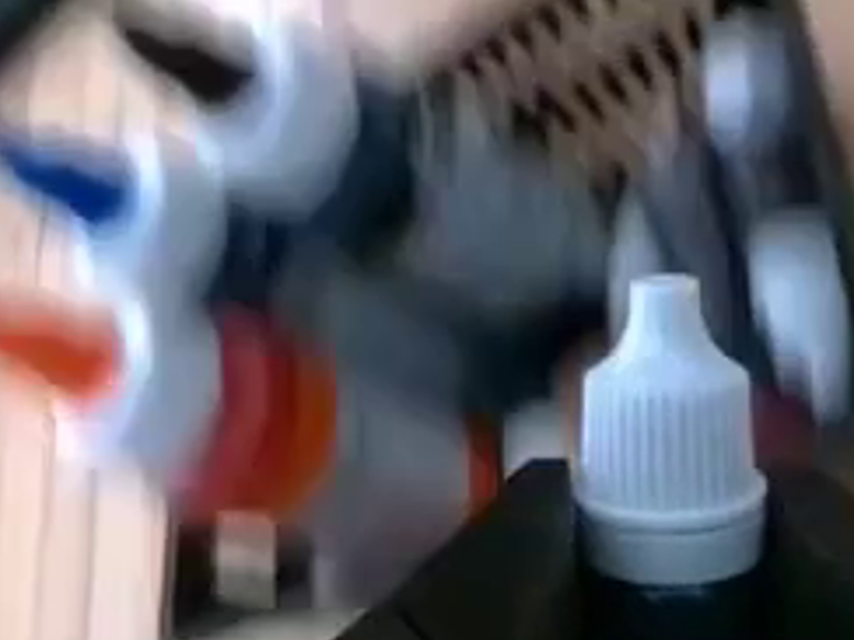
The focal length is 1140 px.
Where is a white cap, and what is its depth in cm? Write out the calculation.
Position in the image: (666, 452)
Opposite edges: (670, 278), (670, 585)
Size in the image = 585 - 278 = 307 px
True size ≈ 2.6 cm
Distance from the camera = focal length × true size / size in the image = 1140 × 2.6 / 307 = 9.7 cm
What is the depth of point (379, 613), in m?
0.074
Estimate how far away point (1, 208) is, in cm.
48.6
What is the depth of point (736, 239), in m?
0.194
